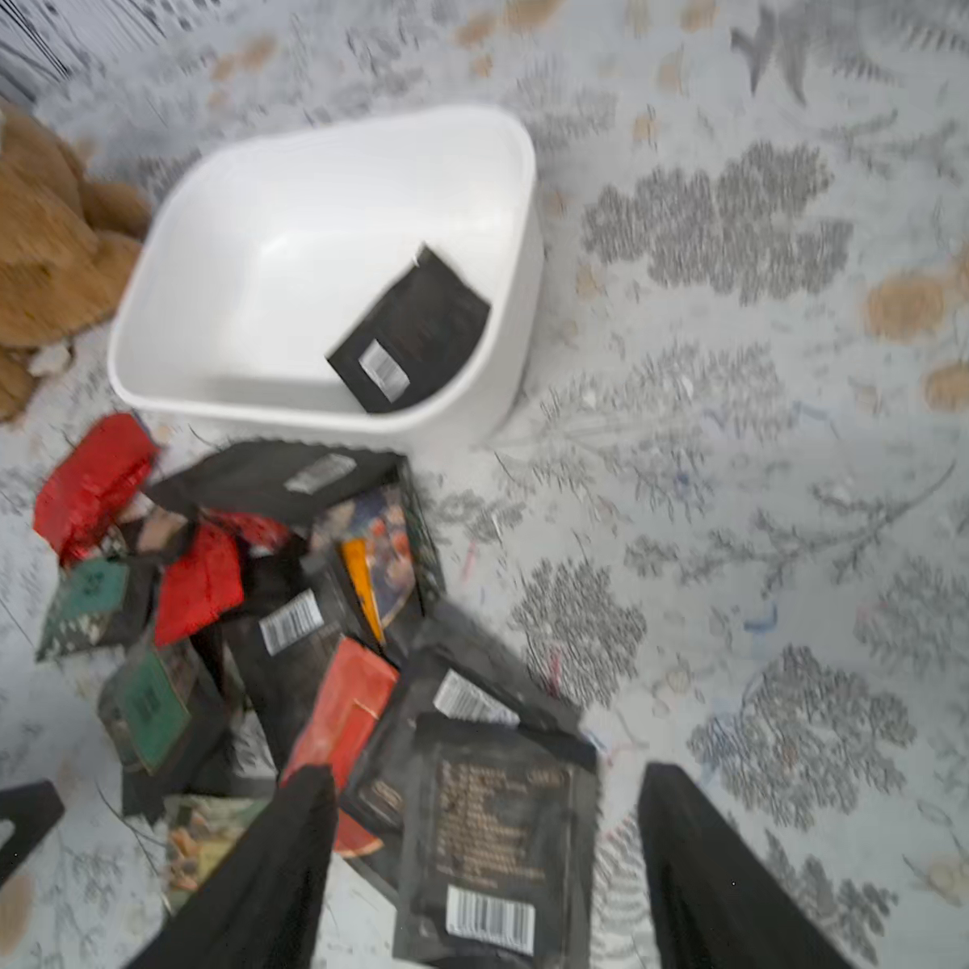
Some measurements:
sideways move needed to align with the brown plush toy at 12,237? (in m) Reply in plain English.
The side-to-side move that centers the gripper on the brown plush toy at 12,237 is 0.311 meters left.

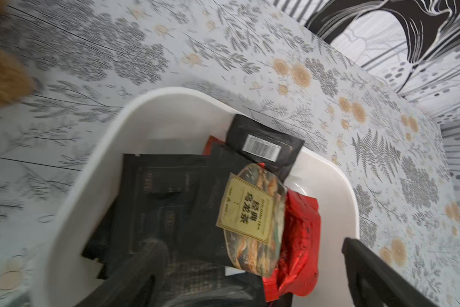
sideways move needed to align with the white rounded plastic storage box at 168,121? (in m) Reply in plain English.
The side-to-side move that centers the gripper on the white rounded plastic storage box at 168,121 is 0.076 meters left.

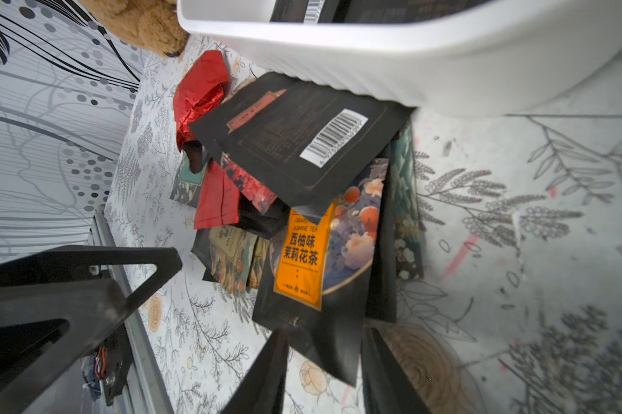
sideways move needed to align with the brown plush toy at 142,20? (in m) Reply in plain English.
The side-to-side move that centers the gripper on the brown plush toy at 142,20 is 0.231 meters left.

